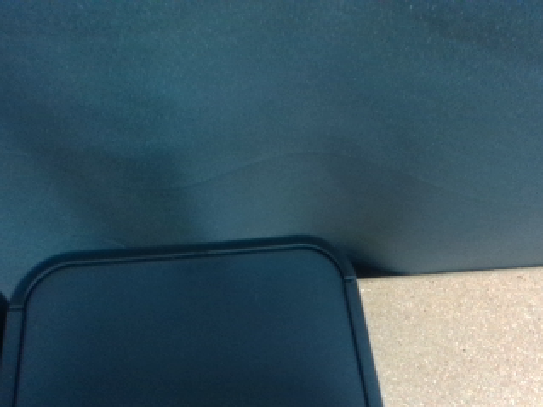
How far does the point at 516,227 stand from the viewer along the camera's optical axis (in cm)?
40.1

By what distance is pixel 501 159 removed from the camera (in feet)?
1.012

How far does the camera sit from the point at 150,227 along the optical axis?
0.395 meters

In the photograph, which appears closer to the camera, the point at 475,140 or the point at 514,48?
the point at 514,48

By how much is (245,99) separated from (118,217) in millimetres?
158

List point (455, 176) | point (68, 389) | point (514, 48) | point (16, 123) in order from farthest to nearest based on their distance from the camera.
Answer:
point (455, 176)
point (16, 123)
point (514, 48)
point (68, 389)

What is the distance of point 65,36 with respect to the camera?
0.729ft

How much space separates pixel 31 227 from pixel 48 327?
23.6cm

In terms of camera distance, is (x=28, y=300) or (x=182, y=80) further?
(x=182, y=80)

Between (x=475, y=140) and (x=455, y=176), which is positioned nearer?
(x=475, y=140)

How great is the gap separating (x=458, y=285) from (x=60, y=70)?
427 mm

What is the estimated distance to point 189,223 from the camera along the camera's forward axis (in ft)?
1.303

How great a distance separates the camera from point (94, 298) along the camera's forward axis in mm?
179

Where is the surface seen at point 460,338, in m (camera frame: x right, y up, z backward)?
(0.180, -0.128, -0.498)

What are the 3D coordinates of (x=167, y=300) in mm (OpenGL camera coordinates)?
(-36, -33, -180)

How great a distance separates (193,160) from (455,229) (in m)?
0.221

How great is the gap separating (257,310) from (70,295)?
63 millimetres

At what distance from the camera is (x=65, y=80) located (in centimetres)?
24.7

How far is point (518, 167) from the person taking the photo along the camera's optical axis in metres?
0.313

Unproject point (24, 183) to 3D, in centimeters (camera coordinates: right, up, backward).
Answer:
(-15.8, 1.3, -34.1)

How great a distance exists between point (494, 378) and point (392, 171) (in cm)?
25.5

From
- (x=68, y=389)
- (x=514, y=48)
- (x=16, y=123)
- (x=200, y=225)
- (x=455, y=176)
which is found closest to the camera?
(x=68, y=389)

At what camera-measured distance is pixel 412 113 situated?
0.289 m
